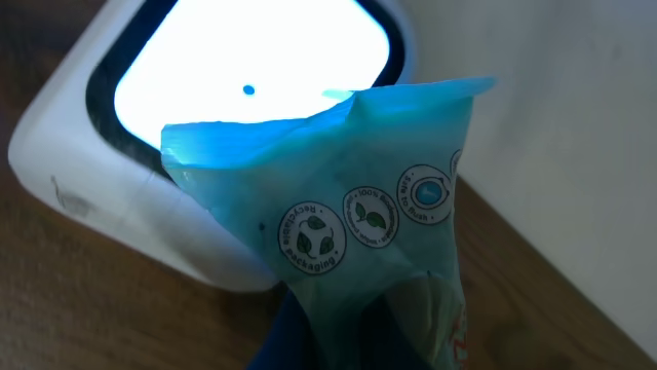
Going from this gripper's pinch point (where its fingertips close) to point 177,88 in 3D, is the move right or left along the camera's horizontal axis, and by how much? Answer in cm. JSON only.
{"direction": "left", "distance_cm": 4.1}

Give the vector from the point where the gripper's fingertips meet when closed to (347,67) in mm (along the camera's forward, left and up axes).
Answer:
(14, -7, 73)

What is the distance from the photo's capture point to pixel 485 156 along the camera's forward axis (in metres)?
0.219

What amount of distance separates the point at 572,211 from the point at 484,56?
138mm

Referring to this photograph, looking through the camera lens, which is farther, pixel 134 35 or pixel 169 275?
pixel 169 275

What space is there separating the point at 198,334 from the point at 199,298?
16 millimetres

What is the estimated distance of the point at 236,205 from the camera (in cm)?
8.0

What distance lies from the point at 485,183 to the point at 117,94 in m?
0.234

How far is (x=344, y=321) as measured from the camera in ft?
0.246

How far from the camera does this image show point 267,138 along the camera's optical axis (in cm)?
8.2

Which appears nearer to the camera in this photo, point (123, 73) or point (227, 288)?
point (123, 73)

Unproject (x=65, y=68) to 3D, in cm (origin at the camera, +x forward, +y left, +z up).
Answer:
(8.4, 6.6, 2.9)

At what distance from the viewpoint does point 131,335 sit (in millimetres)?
142

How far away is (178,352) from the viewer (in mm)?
150

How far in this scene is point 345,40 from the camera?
10.8cm

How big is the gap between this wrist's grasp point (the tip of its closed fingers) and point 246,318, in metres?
0.088

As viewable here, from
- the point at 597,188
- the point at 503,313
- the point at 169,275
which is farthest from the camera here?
the point at 503,313

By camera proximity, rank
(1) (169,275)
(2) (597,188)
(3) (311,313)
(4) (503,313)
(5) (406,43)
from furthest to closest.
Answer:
(4) (503,313)
(2) (597,188)
(1) (169,275)
(5) (406,43)
(3) (311,313)

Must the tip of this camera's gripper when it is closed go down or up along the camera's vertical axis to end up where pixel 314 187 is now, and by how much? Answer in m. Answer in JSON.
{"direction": "up", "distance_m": 0.034}

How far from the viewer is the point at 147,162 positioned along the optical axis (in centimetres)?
9.2

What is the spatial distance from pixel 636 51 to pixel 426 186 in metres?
0.119

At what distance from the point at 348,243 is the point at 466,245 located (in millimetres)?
207

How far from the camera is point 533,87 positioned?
161 mm

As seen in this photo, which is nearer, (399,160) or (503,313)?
(399,160)

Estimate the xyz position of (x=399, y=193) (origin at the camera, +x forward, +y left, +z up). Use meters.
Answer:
(0.080, -0.018, -0.002)

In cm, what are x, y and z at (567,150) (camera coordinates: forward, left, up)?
(18.3, -13.4, 1.8)
